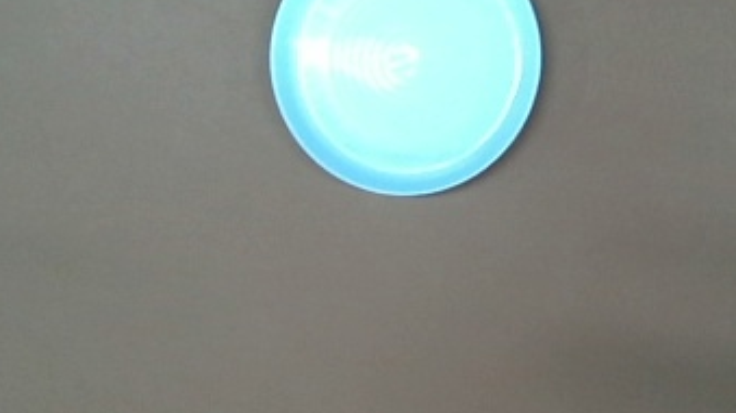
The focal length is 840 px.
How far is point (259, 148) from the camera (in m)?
0.605
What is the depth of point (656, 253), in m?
0.593
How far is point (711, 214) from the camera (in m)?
0.587
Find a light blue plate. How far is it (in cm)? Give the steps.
Pixel: (404, 33)
Opposite edges: (272, 57), (539, 57)
Span in pixels = 539 − 272 = 267 px
Physical span ≈ 18.3 cm
Distance from the camera = focal length × physical span ÷ span in pixels = 840 × 18.3 ÷ 267 = 57.6 cm
